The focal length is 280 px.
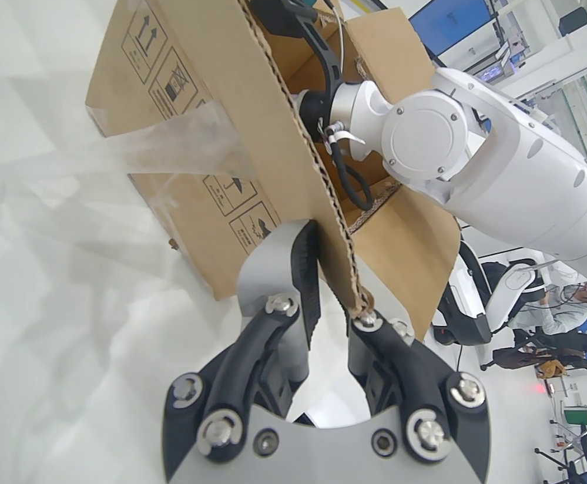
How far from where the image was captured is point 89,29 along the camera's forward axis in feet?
1.026

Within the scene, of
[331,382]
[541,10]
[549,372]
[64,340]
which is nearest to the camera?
[64,340]

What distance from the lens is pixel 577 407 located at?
10.965 feet

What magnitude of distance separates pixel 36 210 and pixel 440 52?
552.2 cm

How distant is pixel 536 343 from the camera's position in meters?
2.109

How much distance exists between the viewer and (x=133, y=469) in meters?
0.234

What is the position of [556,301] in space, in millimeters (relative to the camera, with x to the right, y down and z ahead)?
(1844, 425, 1718)

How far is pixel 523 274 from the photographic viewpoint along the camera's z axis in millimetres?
1471

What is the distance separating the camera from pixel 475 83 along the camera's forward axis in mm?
229

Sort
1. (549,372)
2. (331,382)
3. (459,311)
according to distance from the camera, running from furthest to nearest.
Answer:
(549,372), (459,311), (331,382)

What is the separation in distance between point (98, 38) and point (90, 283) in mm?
270

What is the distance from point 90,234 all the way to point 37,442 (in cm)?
16.3

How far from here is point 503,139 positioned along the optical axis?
21.0 cm

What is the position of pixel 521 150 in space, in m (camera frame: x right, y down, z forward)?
(0.180, -0.073, 0.199)

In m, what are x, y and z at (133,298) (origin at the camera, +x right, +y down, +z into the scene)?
(-0.149, 0.053, 0.274)

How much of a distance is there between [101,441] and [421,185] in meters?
0.353

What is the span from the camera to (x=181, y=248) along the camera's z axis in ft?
1.013

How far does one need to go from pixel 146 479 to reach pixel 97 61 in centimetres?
35.5

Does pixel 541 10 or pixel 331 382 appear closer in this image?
pixel 331 382

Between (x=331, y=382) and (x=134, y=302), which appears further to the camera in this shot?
(x=331, y=382)

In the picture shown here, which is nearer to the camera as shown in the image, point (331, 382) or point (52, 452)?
point (52, 452)

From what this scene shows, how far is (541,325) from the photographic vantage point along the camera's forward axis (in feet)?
6.281

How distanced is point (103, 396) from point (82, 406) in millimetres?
15
